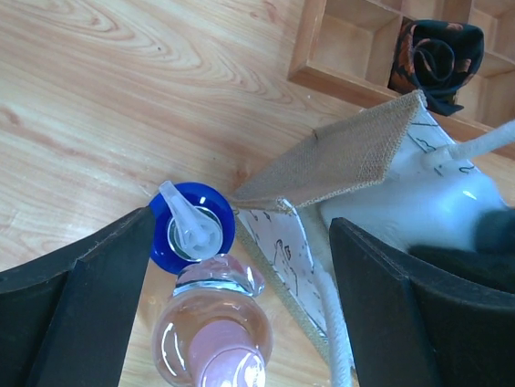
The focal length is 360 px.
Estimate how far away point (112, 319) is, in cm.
10.6
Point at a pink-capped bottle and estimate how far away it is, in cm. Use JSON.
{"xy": [213, 339], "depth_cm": 15.0}
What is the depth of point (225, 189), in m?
0.351
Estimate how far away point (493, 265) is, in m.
0.181
